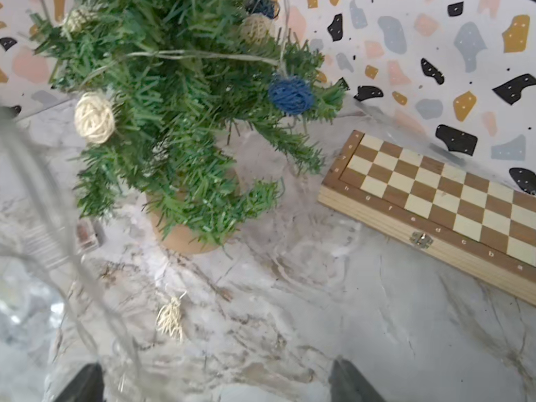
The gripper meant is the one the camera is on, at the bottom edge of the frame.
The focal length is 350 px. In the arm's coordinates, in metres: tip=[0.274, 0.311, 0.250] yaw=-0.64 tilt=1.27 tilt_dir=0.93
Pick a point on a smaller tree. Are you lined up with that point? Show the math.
Smaller tree: pixel (174, 53)
Going straight down, the gripper lands: below the image
Offset right in the image ≈ -0.028 m
Offset up in the image ≈ 0.165 m
Image right, in the arm's axes = (cos(yaw), sin(yaw)) = (cos(-0.64), sin(-0.64)) = (0.802, -0.597)
Image up, in the arm's axes = (-sin(yaw), cos(yaw)) = (0.597, 0.802)
Move = offset right · image right + offset up · image up = -0.028 · (0.802, -0.597) + 0.165 · (0.597, 0.802) = (0.076, 0.149) m
Goal = tip + move = (0.274, 0.311) + (0.076, 0.149) = (0.350, 0.460) m
Length of the move = √(0.076² + 0.149²) = 0.167 m
Lined up (within 0.02 m)? 0.167 ≥ 0.02, so no
